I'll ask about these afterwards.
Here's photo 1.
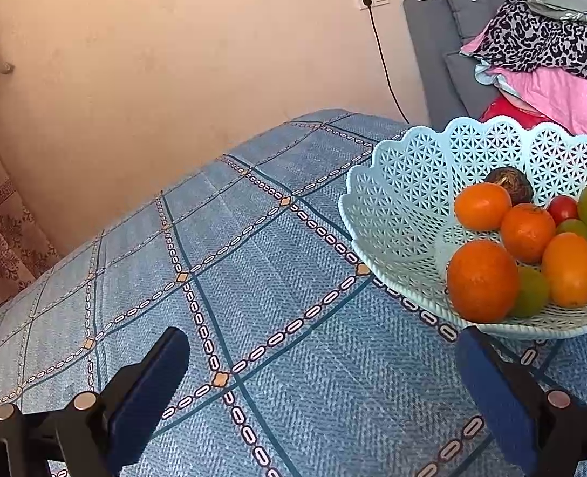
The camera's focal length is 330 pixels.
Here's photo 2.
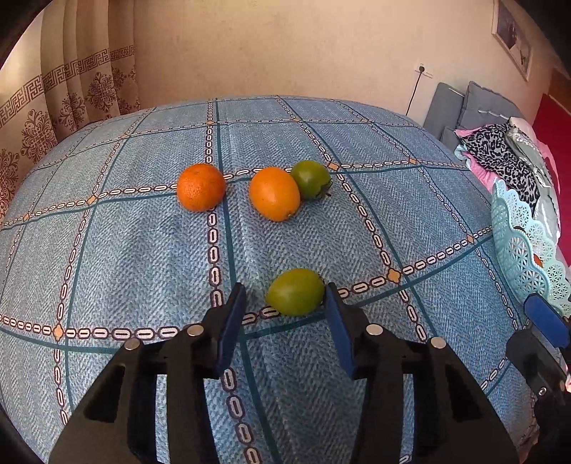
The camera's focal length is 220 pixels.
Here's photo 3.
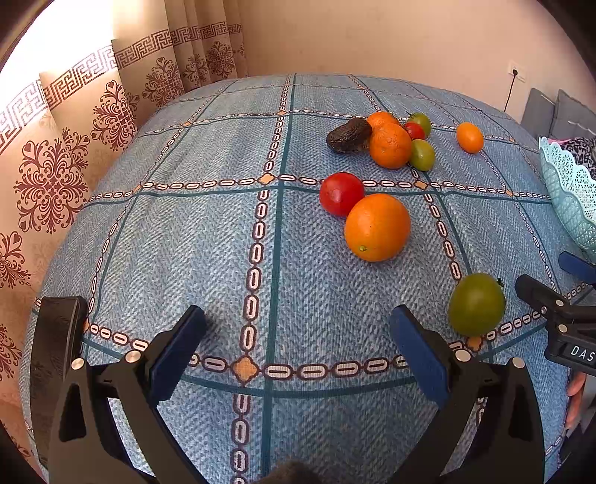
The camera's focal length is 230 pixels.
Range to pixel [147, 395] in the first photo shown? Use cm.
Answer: 8.3 cm
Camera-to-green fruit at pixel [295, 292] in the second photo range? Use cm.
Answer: 10.8 cm
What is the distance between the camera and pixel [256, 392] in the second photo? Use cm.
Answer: 9.1 cm
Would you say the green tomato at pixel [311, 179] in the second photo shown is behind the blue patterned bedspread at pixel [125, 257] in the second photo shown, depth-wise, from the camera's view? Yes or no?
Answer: Yes
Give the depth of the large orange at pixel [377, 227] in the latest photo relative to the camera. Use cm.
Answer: 12.2 cm
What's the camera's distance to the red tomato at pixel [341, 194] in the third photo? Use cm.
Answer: 14.4 cm
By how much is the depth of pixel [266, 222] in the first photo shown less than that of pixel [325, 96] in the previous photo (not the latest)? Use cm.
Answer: 62.4 cm
